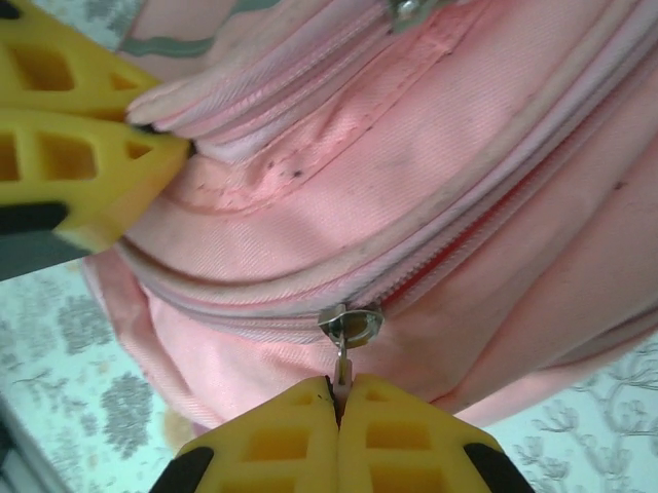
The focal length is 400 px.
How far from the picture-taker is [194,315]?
10.6 cm

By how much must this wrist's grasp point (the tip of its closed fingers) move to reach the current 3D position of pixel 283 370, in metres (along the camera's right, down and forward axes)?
(-0.014, -0.003, 0.011)

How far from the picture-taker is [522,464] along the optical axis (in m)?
0.189

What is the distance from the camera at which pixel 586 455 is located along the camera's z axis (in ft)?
0.587

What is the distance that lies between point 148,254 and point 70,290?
0.306 meters

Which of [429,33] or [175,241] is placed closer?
[429,33]

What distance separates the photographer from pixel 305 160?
3.48 inches

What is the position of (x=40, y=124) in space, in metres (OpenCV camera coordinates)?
(-0.059, -0.024, 0.080)

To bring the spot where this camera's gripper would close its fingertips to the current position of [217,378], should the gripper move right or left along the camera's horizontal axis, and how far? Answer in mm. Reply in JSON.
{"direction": "left", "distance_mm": 36}

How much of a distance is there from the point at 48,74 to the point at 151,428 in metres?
0.276

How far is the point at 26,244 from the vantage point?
0.260 ft

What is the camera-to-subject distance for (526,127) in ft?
0.260

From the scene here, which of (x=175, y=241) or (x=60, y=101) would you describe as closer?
(x=60, y=101)

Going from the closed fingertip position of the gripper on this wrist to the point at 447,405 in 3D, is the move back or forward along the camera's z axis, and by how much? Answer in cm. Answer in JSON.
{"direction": "forward", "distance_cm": 2.2}

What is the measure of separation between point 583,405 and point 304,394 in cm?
16.2

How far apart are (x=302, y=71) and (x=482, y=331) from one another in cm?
7.9

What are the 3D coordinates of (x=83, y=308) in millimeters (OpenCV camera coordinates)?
(-214, 54, 344)

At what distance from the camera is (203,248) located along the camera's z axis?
0.331 ft

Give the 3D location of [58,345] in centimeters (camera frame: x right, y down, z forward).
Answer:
(-24.3, 8.8, 35.3)

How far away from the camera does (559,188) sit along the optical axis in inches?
3.78

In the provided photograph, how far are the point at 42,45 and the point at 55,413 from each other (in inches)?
14.34

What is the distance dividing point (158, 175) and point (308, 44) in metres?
0.048

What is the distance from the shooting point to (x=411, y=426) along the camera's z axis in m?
0.070

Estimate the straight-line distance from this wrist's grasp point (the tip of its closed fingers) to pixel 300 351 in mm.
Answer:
14
